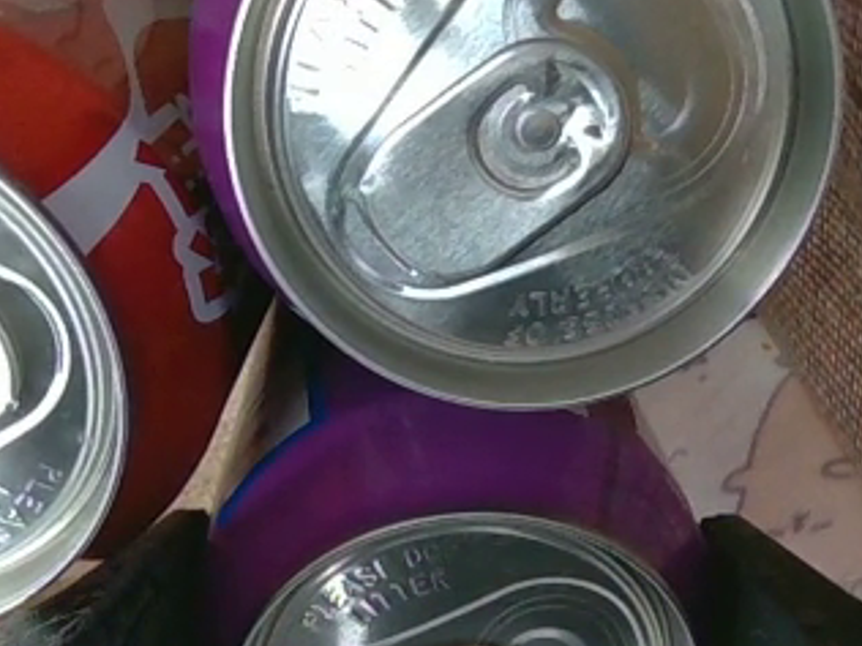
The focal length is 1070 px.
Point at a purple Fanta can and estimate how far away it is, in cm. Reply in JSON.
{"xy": [514, 34], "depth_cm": 9.0}
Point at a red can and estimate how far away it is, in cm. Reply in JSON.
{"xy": [61, 80], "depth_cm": 10.0}
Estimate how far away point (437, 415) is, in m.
0.118
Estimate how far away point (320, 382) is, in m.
0.125
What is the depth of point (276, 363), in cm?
12.6
